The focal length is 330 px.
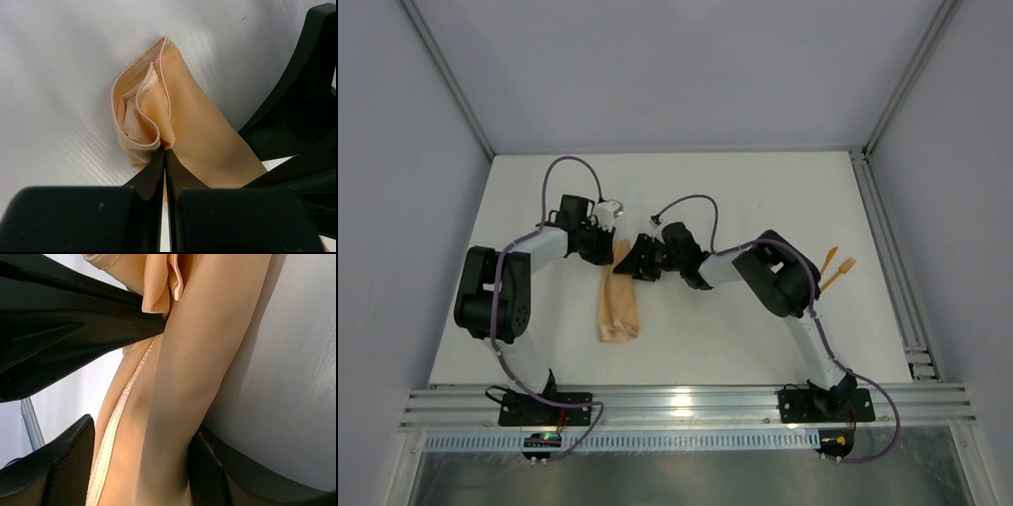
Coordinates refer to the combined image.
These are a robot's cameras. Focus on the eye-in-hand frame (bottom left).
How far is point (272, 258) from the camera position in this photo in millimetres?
102

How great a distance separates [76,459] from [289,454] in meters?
0.067

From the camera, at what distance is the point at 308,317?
0.308ft

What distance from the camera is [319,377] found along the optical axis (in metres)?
0.093

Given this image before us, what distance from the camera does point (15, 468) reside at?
83 mm

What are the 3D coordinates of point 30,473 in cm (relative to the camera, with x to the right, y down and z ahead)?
(-3.4, 2.3, 8.0)

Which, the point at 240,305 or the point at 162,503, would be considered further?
the point at 162,503

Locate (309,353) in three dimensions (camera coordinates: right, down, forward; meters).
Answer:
(0.039, -0.007, 0.095)

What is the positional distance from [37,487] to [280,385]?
75 millimetres

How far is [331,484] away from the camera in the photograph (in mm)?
93

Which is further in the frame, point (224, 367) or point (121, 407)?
point (121, 407)

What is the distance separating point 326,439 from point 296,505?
0.185 feet

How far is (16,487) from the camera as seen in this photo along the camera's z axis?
67mm

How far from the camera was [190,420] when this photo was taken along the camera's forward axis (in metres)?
0.122

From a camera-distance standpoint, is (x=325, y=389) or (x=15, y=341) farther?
(x=15, y=341)

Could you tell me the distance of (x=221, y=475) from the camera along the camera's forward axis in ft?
0.278

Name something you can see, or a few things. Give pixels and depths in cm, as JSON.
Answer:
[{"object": "cloth", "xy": [227, 280], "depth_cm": 10.2}]
